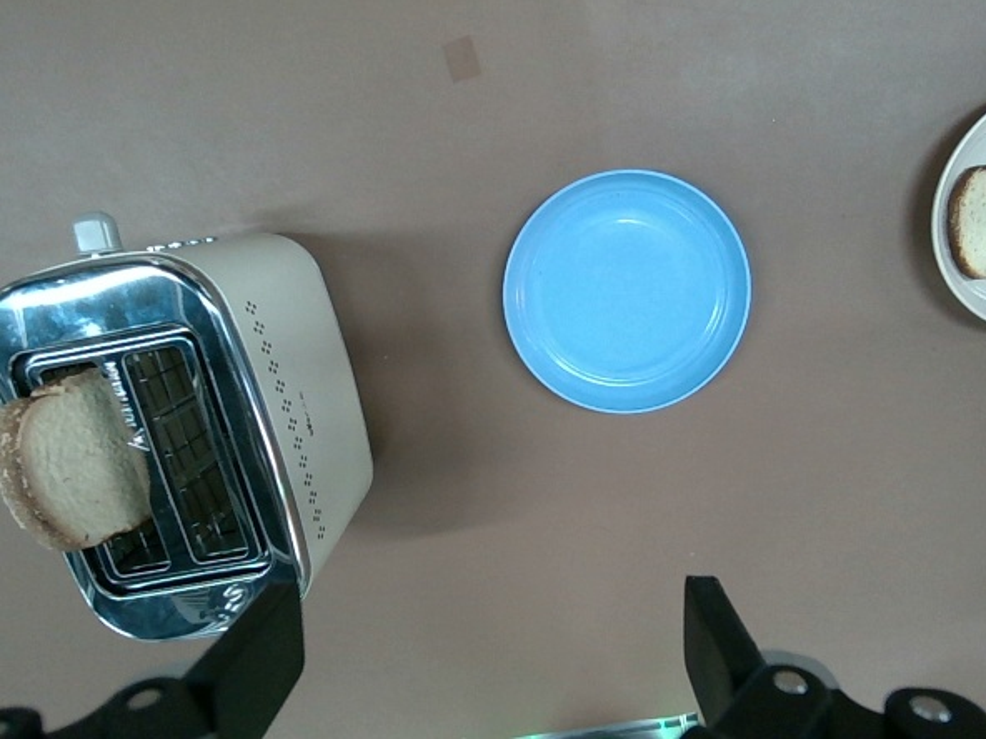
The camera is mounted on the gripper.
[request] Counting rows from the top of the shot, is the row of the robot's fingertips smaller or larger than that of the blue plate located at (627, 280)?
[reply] larger
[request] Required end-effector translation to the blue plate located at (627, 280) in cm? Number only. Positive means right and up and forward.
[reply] +8.3, +8.4, +38.0
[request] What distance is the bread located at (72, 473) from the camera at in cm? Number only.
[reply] 36.9
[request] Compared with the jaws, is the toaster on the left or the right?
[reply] left
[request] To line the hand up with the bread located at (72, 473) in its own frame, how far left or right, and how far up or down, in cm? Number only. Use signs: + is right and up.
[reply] -25.9, -2.9
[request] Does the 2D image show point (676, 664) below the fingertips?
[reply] yes
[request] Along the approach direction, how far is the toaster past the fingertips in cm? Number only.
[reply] 21.1
